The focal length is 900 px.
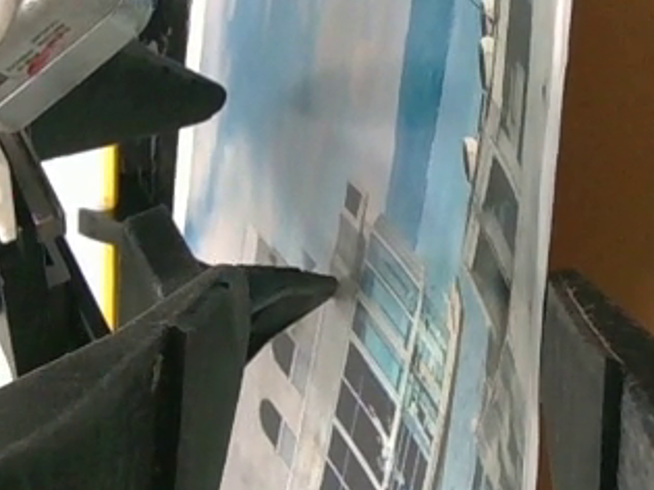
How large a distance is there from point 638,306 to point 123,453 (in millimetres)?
136

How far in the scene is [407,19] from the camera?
243mm

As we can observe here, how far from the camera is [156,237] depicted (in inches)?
8.11

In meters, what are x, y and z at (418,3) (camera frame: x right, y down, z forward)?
(0.025, -0.065, 0.237)

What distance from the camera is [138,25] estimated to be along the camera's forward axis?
17.9 centimetres

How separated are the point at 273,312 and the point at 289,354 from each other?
6.7cm

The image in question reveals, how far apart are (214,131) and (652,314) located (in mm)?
241

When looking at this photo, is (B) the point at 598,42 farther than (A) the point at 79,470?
Yes

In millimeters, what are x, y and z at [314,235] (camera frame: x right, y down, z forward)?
(-4, -4, 315)

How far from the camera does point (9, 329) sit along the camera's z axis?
9.23 inches

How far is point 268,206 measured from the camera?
34.7cm

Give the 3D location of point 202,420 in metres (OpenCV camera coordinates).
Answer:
(-0.014, 0.021, 0.111)

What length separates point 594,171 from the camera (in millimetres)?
196

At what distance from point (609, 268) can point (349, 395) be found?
129 millimetres

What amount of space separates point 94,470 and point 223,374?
0.145 feet

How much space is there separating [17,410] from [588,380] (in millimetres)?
56

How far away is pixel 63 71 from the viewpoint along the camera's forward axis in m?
0.18

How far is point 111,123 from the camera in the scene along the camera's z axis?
1.038ft

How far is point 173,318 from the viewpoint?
0.12 metres
